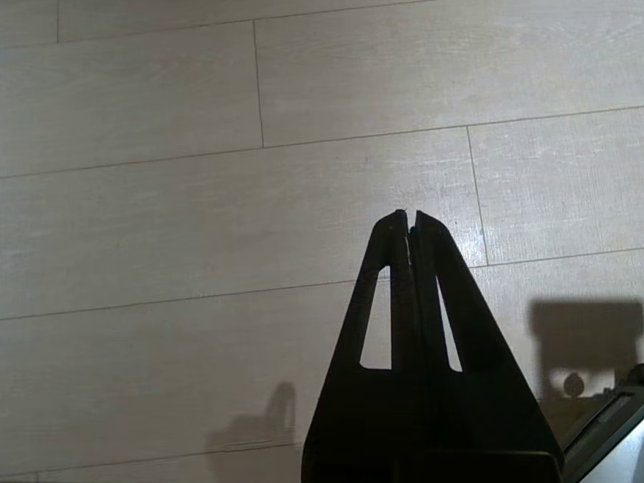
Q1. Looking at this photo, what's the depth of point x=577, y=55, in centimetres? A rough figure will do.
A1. 64

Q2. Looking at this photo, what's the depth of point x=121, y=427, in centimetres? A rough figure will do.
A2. 63

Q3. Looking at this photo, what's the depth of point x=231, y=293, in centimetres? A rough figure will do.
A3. 64

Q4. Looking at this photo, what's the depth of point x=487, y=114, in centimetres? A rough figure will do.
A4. 65

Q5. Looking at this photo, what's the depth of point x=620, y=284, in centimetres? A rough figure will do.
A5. 59

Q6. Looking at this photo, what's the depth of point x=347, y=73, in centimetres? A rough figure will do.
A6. 68

